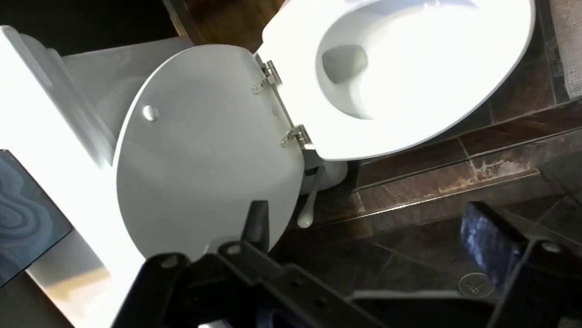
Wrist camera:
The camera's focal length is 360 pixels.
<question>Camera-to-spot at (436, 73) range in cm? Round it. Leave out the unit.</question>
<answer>72</answer>
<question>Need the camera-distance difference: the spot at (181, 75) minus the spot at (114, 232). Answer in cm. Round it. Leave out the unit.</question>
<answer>9</answer>
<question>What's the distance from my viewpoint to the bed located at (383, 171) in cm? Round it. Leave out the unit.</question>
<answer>Not in view.</answer>
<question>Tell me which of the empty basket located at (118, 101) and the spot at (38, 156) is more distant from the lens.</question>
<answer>Not in the image.</answer>
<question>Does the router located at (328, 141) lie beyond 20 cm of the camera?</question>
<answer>No router in this image.</answer>
